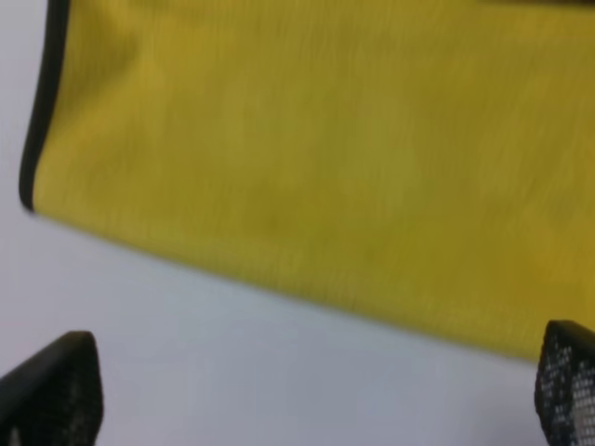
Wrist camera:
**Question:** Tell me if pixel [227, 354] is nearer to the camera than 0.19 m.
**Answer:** No

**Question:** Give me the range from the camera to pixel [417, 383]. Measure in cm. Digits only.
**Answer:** 26.6

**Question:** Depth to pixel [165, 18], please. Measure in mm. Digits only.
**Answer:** 300

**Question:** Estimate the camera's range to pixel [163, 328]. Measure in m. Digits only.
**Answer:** 0.299

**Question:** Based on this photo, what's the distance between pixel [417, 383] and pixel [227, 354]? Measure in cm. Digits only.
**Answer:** 9.5

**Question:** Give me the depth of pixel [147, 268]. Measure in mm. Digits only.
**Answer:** 301

